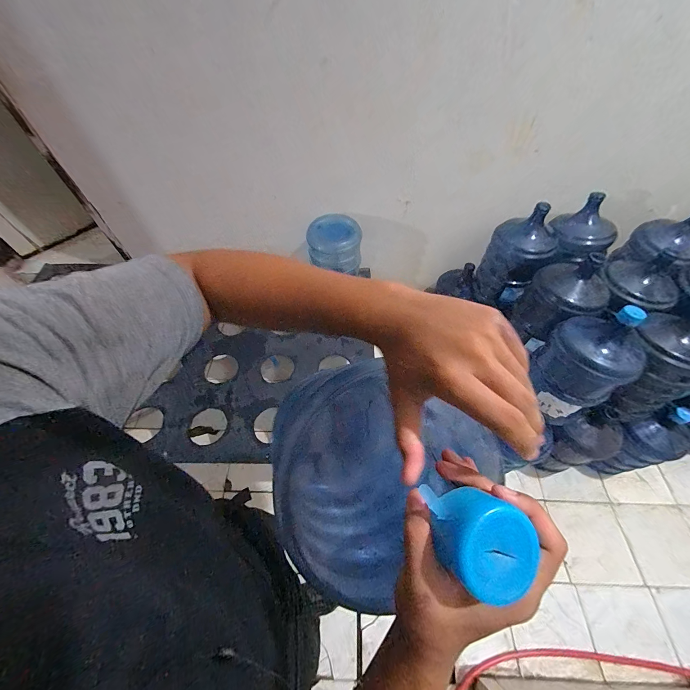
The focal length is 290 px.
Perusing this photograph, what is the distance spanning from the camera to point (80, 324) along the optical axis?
8.69 inches

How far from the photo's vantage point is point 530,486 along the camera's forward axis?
1.441 meters

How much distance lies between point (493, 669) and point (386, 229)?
6.188ft

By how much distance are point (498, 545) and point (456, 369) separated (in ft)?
0.365

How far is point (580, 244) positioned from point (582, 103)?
523 millimetres

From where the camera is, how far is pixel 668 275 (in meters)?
1.070

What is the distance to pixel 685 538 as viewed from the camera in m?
1.283

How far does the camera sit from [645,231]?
1.296 m

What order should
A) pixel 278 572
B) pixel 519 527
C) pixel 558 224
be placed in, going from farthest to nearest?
1. pixel 558 224
2. pixel 278 572
3. pixel 519 527

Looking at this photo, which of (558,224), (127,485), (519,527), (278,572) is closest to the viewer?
(519,527)

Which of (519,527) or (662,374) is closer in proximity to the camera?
(519,527)

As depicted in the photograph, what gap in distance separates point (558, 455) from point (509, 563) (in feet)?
4.524

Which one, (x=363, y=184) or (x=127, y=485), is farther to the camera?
(x=363, y=184)

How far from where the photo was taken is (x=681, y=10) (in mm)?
919

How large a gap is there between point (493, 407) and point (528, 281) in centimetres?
137.2

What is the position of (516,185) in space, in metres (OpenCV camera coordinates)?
(0.805, -0.748, 1.382)

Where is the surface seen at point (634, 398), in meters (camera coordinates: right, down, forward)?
(1.044, 0.194, 1.061)

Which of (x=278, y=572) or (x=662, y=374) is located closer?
(x=278, y=572)

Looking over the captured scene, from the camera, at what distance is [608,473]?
4.669 feet

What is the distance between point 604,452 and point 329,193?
1.573 m

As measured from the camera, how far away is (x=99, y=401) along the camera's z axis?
0.775 feet

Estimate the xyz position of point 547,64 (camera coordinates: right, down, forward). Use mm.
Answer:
(712, -986, 1036)

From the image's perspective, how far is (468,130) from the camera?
1.231 m
